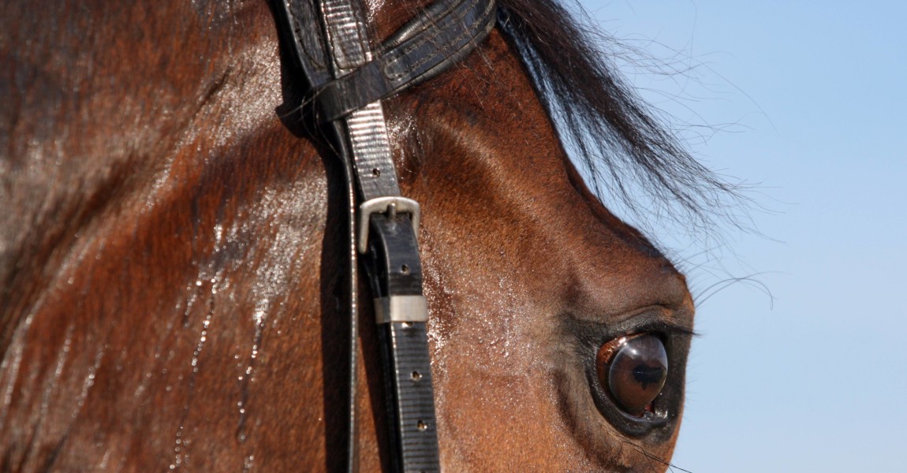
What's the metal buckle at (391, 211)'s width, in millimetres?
26 millimetres
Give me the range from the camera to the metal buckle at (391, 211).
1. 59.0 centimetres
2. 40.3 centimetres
1. 59.0 centimetres
